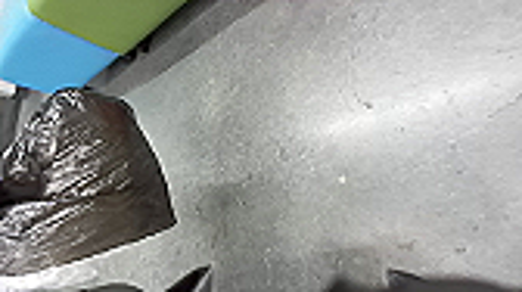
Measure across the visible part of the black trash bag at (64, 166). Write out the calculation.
True size ≈ 26.0 cm
Edge pixels: (45, 102), (91, 254)
Size in pixels = √((91 - 45)² + (254 - 102)²) = 159 px
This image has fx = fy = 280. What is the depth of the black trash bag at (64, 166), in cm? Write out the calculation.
Depth = focal length × true size / size in pixels = 280 × 26.0 / 159 = 45.8 cm
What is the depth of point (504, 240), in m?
0.448
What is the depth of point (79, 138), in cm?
45.2
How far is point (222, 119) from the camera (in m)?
0.908
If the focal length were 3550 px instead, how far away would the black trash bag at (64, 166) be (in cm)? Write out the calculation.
Depth = focal length × true size / size in pixels = 3550 × 26.0 / 159 = 580.5 cm
